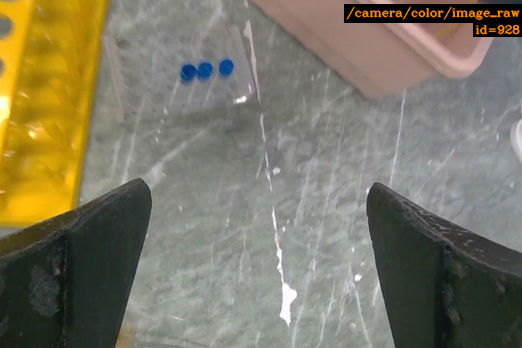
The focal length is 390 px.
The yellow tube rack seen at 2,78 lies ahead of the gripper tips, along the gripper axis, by 11.8 centimetres.
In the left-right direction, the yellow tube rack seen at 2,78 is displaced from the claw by 18.1 centimetres left.
